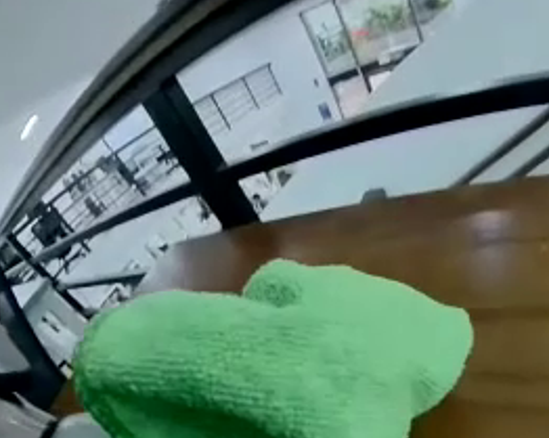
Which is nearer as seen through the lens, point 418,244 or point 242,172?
point 418,244

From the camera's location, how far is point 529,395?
0.104 m

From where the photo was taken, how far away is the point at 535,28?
1105mm

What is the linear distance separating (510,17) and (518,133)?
22.75 inches

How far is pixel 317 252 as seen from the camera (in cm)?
29.6

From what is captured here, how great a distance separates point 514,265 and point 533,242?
0.027 metres

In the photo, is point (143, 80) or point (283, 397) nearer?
point (283, 397)

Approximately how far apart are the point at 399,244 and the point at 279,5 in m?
0.278

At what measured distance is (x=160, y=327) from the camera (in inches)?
2.66

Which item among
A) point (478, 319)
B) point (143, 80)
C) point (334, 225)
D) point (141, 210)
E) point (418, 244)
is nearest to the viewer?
point (478, 319)

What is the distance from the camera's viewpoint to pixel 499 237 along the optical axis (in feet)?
0.639

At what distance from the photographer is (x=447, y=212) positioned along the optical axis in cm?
24.7

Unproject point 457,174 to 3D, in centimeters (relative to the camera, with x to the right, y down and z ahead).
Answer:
(104.3, -29.0, 165.9)

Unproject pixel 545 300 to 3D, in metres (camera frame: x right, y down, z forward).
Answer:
(0.155, 0.042, 0.137)

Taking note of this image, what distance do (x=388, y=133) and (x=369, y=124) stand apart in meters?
0.024

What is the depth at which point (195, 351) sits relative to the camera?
0.062m

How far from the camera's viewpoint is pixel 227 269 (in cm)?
36.0

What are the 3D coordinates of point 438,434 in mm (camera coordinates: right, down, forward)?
(76, 101, 114)

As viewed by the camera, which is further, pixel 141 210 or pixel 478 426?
pixel 141 210

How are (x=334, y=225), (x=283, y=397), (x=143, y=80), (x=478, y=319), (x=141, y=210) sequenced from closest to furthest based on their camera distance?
(x=283, y=397), (x=478, y=319), (x=334, y=225), (x=143, y=80), (x=141, y=210)

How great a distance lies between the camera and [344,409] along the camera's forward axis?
5.5 cm

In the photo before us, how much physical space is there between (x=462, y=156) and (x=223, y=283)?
1727 mm
